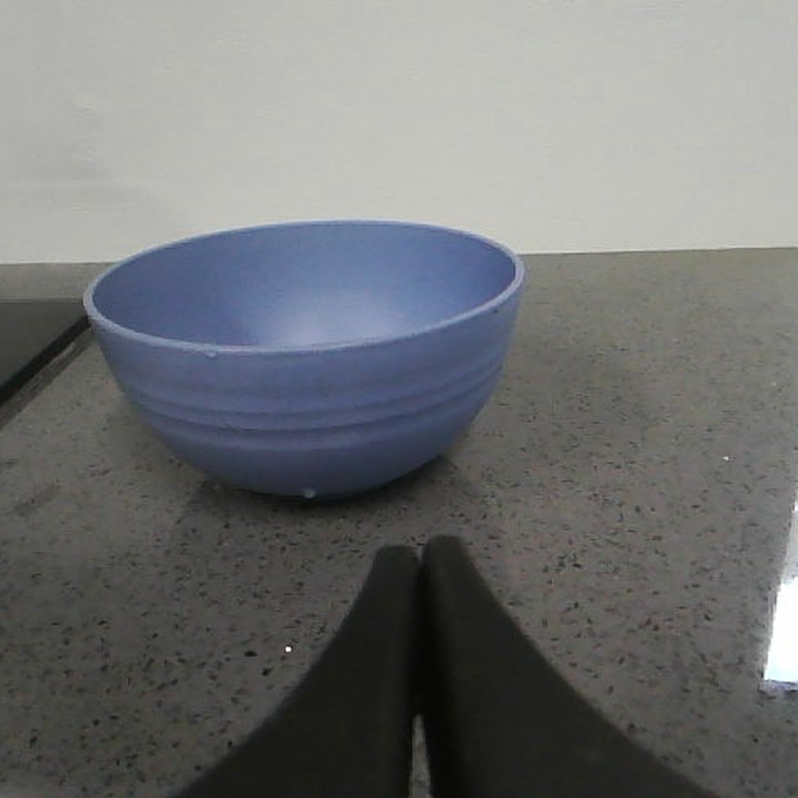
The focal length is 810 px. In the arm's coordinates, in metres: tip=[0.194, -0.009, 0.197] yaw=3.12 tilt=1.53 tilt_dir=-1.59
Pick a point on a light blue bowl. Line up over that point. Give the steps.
Light blue bowl: at (308, 358)
Where the gripper would land: below the picture
Error right in the picture ≈ -0.030 m
Error up in the picture ≈ 0.107 m
Picture right, in the arm's axes = (cos(yaw), sin(yaw)) = (cos(3.12), sin(3.12)) = (-1.000, 0.022)
Picture up, in the arm's axes = (-sin(yaw), cos(yaw)) = (-0.022, -1.000)
Move = error right × picture right + error up × picture up = -0.030 × (-1.000, 0.022) + 0.107 × (-0.022, -1.000) = (0.028, -0.108) m
Target = tip + move = (0.194, -0.009) + (0.028, -0.108) = (0.222, -0.117) m
Length of the move = √(0.028² + (-0.108)²) = 0.112 m
Lined up before moving (within 0.02 m)? 0.112 ≥ 0.02, so no
